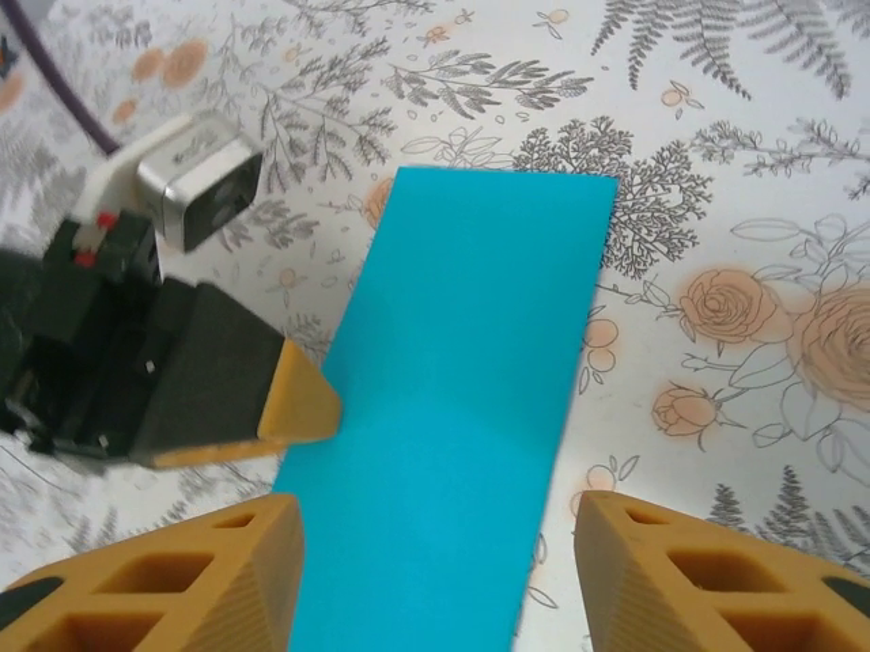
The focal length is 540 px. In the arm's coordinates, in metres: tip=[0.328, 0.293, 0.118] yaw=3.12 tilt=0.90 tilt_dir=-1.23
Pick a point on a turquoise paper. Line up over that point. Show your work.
Turquoise paper: pixel (451, 363)
Where the gripper would land: (563, 523)
Gap right in the image: about -0.038 m
Gap up in the image: about 0.060 m
Image right, in the arm's axes = (cos(yaw), sin(yaw)) = (cos(3.12), sin(3.12)) = (-1.000, 0.022)
Image up, in the arm's axes = (-sin(yaw), cos(yaw)) = (-0.022, -1.000)
Move = gap right * image right + gap up * image up = -0.038 * (-1.000, 0.022) + 0.060 * (-0.022, -1.000) = (0.037, -0.061) m
Goal = tip + move = (0.328, 0.293) + (0.037, -0.061) = (0.365, 0.232) m
Distance to move = sqrt(0.037^2 + (-0.061)^2) = 0.071 m
Lined up to begin with (within 0.02 m)? 0.071 >= 0.02, so no
